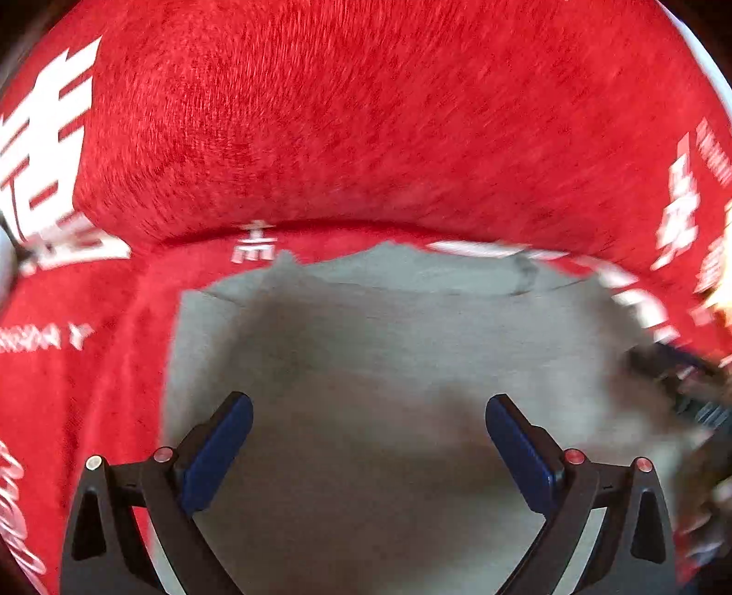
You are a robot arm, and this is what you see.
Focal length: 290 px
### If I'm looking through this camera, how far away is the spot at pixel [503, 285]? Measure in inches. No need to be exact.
Roughly 8 in from the viewpoint.

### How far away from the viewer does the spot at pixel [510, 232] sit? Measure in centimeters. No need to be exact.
26 cm, roughly.

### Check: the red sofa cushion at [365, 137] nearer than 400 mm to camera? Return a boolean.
true

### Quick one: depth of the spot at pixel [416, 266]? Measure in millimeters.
It's 214 mm away.

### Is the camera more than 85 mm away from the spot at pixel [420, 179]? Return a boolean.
true

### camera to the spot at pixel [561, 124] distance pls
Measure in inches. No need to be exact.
Around 7 in.

